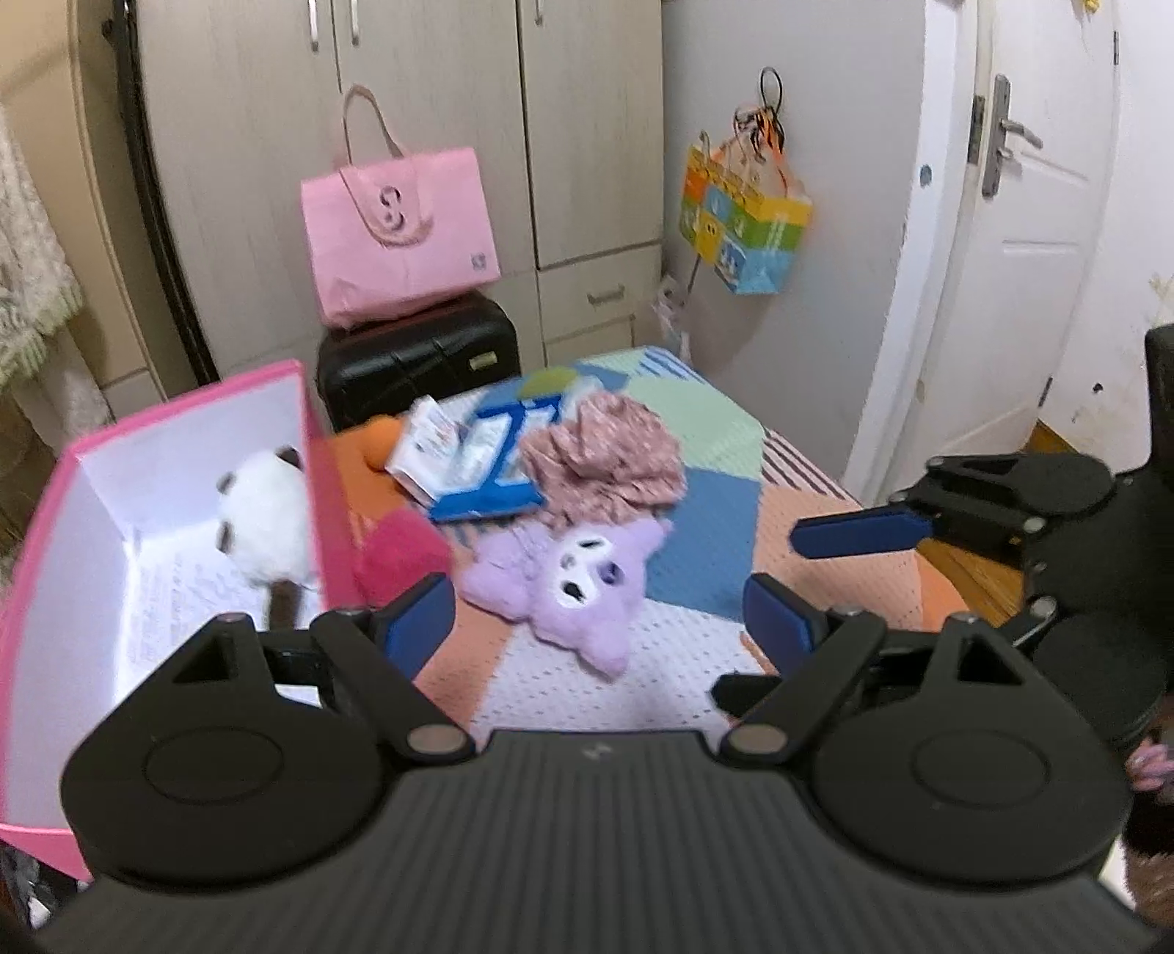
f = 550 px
Query: Does the white plush @ [263, 494] come before or after the image centre in a left-to-right scan?
Result: before
Query: To keep a tool well away from the purple plush @ [577, 588], on which side of the white plush @ [263, 494] should it wait, left or right in the image?
Result: left
Query: Say someone nudges the pink tote bag @ [401, 236] straight away from the middle of the picture. Would it slide left or right?
Result: left
Query: Turning the camera which way, left or right, would succeed in moving the pink box @ [136, 521] toward the centre of the frame?
Result: left
Query: A crop window starts centred on the image; to bring it closer to the pink tote bag @ [401, 236], should it slide right or left?
Result: left
